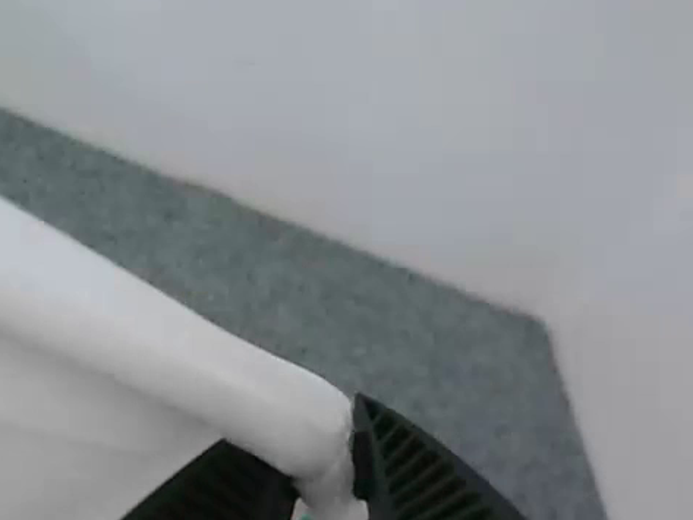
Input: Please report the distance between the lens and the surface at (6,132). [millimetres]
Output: The depth is 524 millimetres.
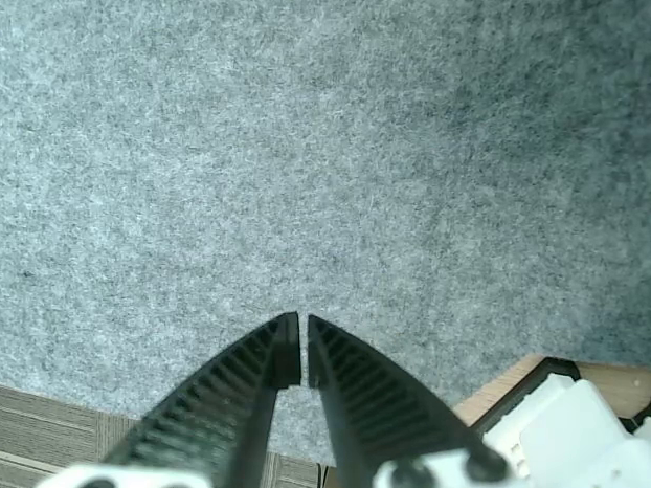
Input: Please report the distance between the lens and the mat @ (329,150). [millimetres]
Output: The depth is 220 millimetres.
